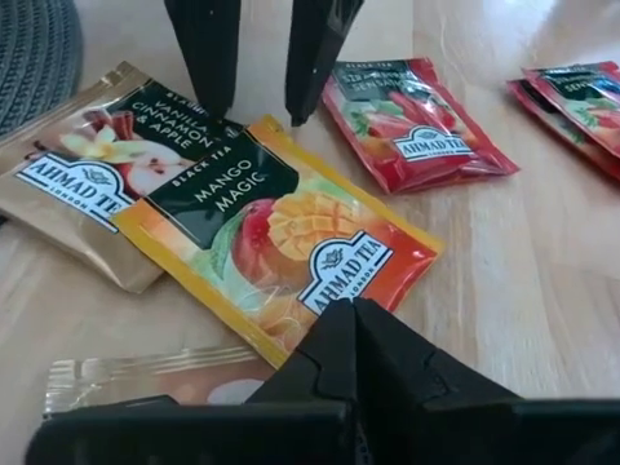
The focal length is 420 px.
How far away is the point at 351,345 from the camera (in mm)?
78

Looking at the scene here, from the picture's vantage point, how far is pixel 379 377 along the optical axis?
7.7 centimetres

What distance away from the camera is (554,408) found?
35 mm

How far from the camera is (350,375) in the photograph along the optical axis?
0.07m

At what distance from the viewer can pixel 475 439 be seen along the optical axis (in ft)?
0.14

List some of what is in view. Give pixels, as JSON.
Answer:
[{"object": "mango sachet", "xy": [280, 233]}, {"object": "vanilla sachet", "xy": [87, 160]}]

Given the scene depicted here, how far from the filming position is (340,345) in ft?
0.25

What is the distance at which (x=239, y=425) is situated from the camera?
0.115 feet

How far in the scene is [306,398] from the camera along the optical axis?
5.9 centimetres
